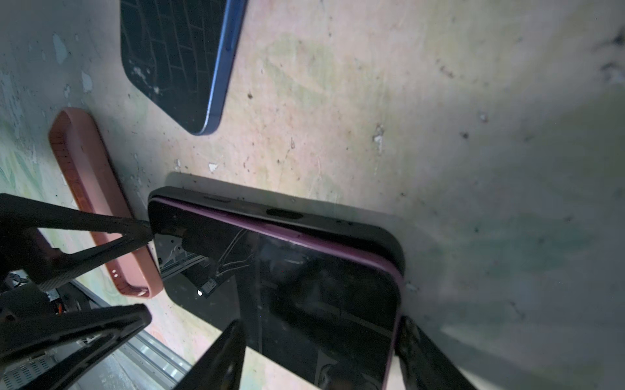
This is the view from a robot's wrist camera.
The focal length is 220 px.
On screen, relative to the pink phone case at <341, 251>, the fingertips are lower.
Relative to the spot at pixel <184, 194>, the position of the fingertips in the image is lower.
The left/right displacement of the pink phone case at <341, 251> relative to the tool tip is 1.0 cm right.
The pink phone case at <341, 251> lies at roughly 8.1 cm from the camera.
